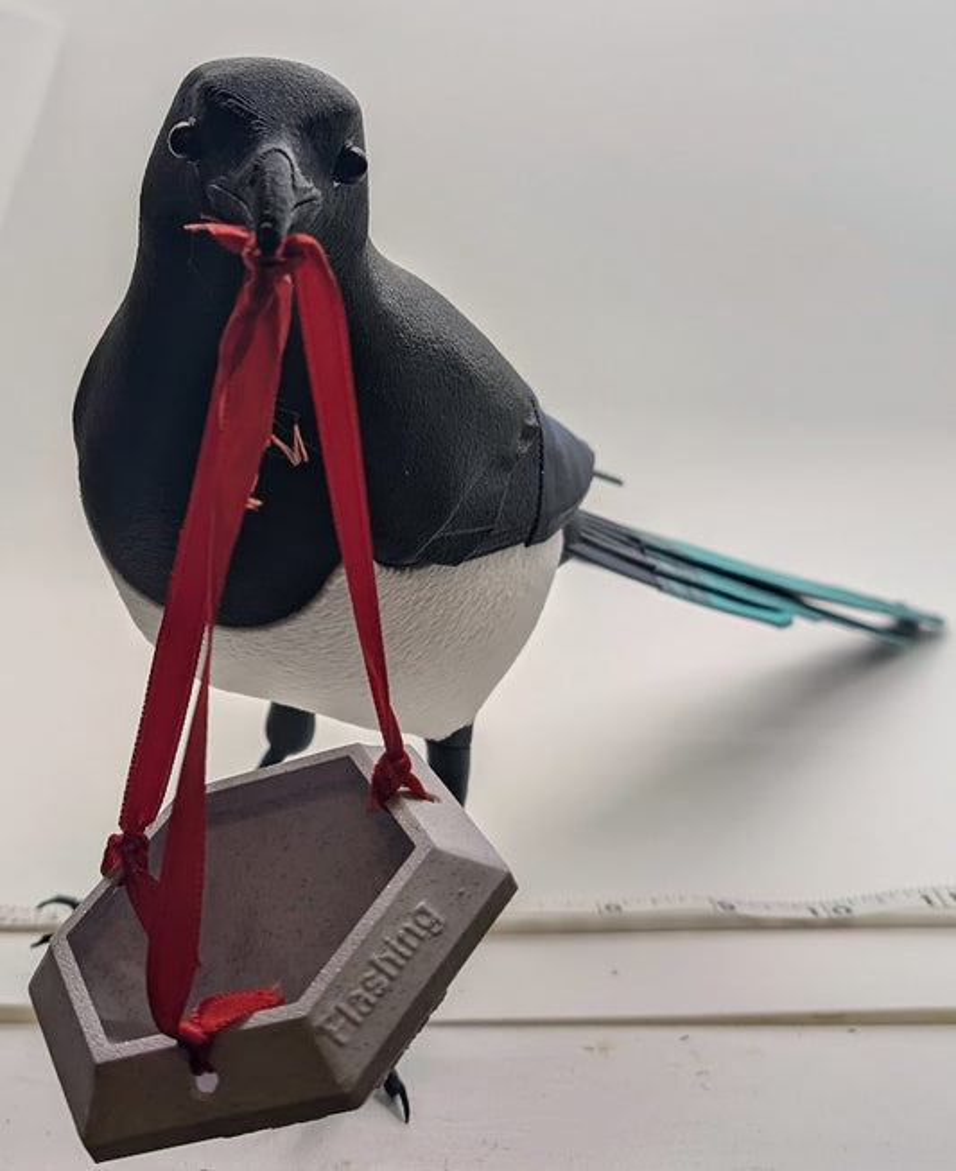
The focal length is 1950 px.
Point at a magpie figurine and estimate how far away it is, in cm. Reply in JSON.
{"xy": [418, 447], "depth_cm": 41.9}
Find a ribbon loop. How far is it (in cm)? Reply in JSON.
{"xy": [203, 596], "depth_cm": 35.9}
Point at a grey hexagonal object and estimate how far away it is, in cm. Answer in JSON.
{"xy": [268, 929], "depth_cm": 38.3}
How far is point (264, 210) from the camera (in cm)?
34.9
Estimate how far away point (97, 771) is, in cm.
61.1
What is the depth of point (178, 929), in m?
0.349
